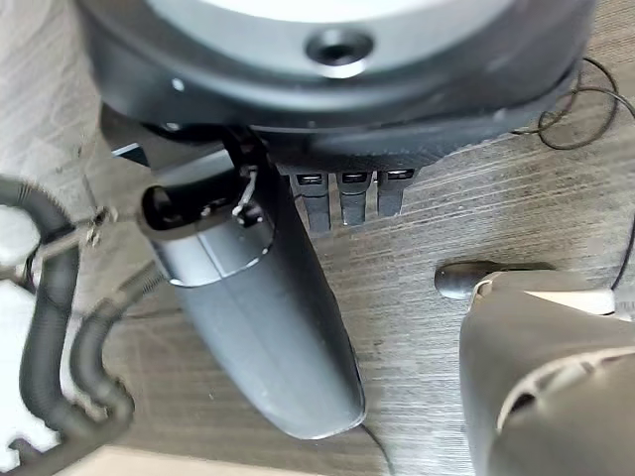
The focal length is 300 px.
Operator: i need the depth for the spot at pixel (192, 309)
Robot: 6.7 centimetres
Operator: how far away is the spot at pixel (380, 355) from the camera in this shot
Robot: 63.6 centimetres
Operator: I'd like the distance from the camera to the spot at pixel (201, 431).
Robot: 82.7 centimetres
